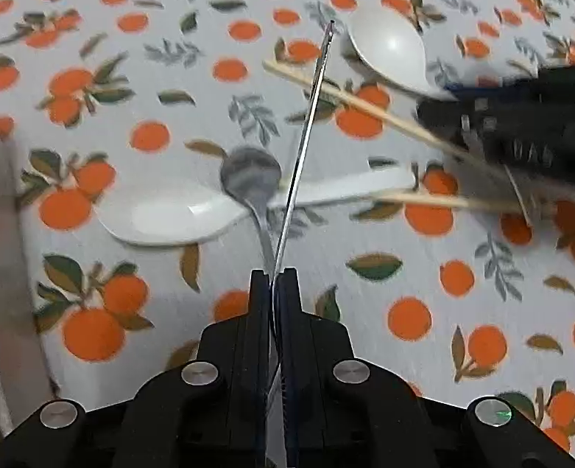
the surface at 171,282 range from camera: 20 centimeters
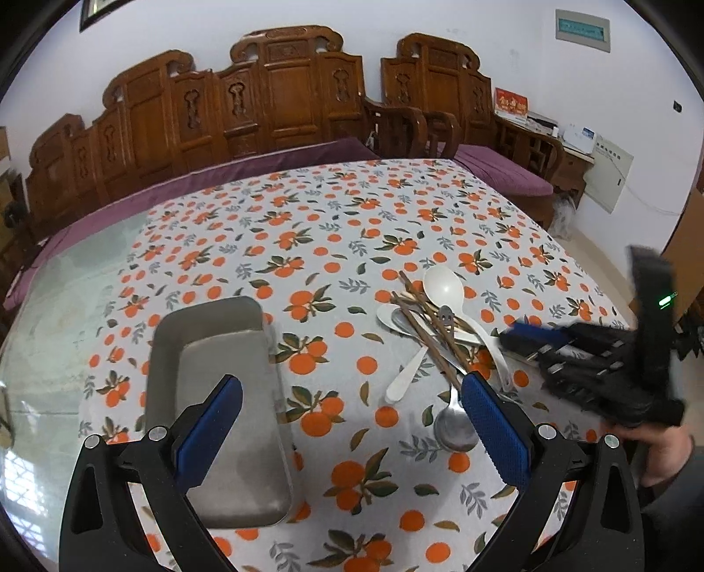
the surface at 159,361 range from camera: 22 centimeters
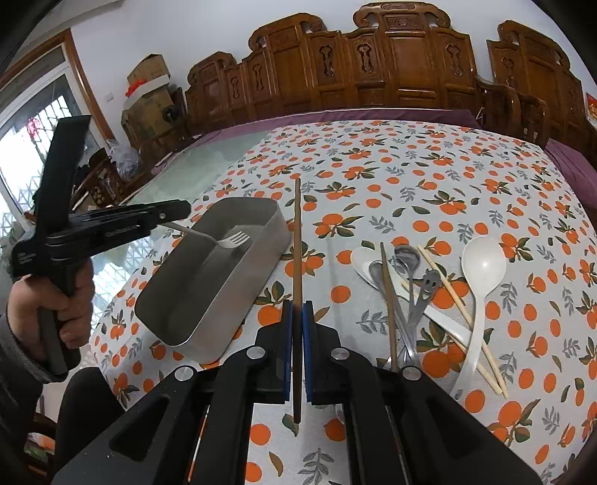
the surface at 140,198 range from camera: 68 centimeters
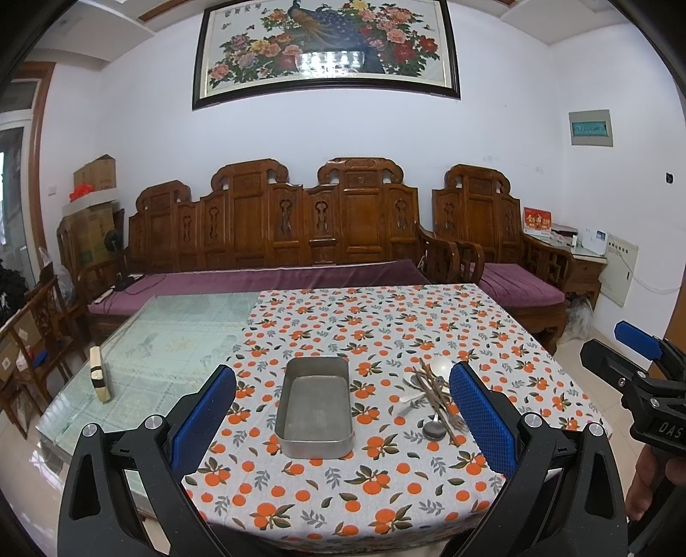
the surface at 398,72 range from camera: 124 centimeters
